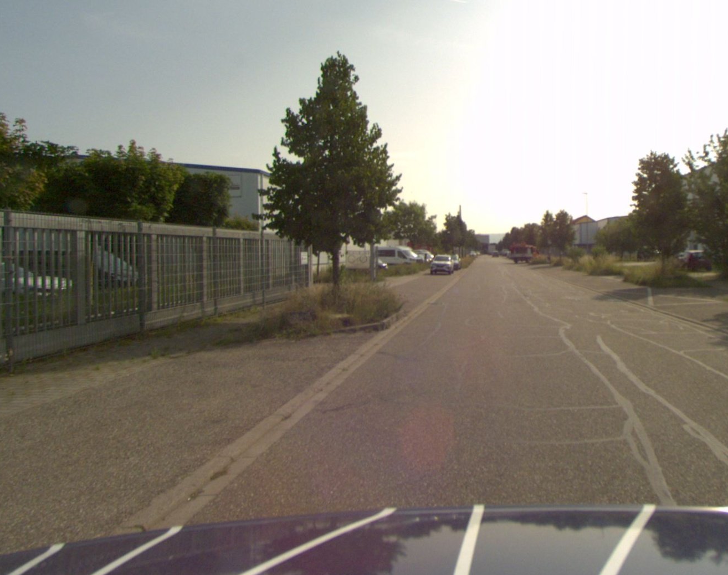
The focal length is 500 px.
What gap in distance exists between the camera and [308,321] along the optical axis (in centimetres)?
986

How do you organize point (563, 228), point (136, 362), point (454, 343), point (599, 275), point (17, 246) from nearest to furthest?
point (17, 246), point (136, 362), point (454, 343), point (599, 275), point (563, 228)

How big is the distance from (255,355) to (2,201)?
438 centimetres

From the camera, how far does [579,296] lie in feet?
59.3

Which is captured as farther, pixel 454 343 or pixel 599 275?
pixel 599 275

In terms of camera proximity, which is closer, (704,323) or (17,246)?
(17,246)

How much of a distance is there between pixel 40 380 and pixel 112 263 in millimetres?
2465

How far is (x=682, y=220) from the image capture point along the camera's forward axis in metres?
19.4

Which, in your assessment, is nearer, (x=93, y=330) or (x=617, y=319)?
(x=93, y=330)

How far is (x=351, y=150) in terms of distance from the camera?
37.0ft

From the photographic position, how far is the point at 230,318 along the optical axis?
13521mm

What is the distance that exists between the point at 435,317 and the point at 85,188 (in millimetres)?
8113

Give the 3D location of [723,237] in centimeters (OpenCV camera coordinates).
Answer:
(1676, -224, 2030)

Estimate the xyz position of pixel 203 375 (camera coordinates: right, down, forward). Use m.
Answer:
(-2.01, 1.16, 7.59)

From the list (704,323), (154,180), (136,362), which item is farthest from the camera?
(154,180)

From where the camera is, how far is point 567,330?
32.8 ft

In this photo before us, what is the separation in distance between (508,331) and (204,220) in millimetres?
9110

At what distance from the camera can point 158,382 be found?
7327mm

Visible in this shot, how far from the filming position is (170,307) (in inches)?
442

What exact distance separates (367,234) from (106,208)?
522cm

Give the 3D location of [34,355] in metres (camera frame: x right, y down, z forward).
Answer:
(-4.38, 0.91, 8.40)

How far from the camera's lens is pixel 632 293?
18.1 meters

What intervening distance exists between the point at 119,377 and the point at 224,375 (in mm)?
1319
